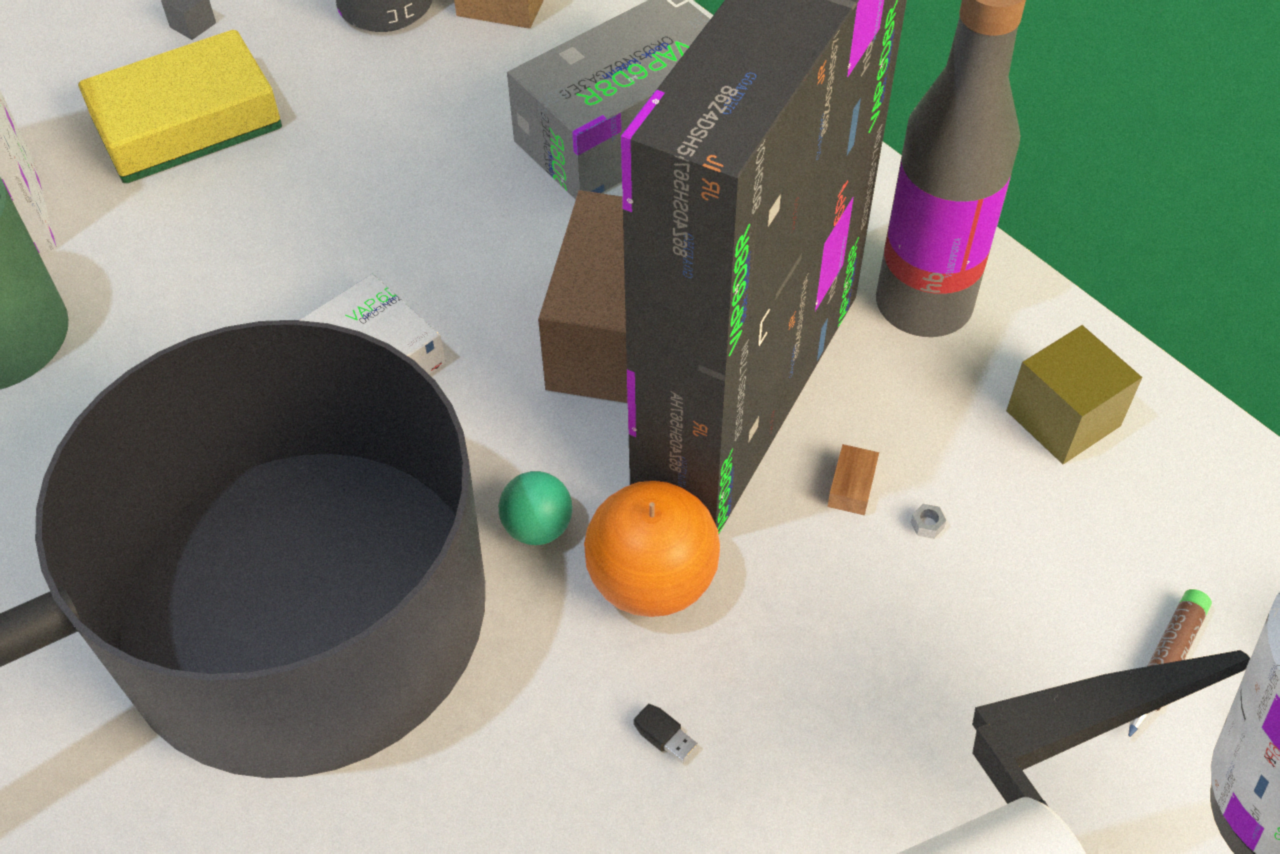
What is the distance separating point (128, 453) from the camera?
748mm

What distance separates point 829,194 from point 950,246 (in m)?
0.119

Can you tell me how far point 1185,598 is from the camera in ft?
2.496

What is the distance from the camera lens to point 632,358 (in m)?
0.702

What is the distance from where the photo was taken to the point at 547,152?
0.944 metres

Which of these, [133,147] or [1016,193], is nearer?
[133,147]

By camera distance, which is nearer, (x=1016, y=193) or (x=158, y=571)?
(x=158, y=571)

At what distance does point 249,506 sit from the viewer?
2.651 ft

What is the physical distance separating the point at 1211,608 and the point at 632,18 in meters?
0.510

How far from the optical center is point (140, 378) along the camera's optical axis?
72.8 centimetres

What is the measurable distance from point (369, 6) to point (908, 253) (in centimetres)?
43.6

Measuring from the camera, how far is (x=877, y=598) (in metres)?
0.776

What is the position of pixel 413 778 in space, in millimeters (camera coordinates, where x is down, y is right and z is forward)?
(173, -111, 719)

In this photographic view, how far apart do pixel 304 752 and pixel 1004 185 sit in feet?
1.530

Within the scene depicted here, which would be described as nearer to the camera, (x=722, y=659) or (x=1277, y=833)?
(x=1277, y=833)

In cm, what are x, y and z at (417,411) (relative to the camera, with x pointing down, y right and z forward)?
(-0.8, -11.5, 75.6)

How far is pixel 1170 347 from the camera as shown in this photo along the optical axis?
1.306 m
